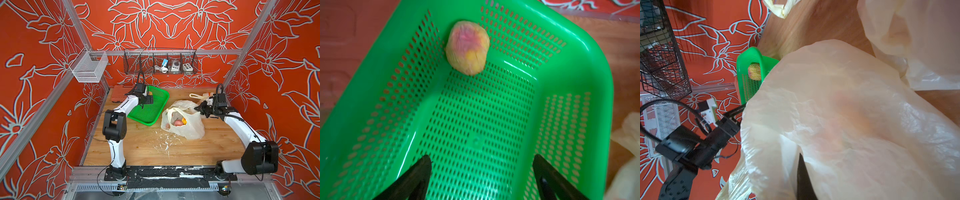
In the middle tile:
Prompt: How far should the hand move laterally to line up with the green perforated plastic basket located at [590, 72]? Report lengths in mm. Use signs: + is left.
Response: -153

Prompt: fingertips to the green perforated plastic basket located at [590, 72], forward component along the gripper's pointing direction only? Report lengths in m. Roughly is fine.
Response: 0.09

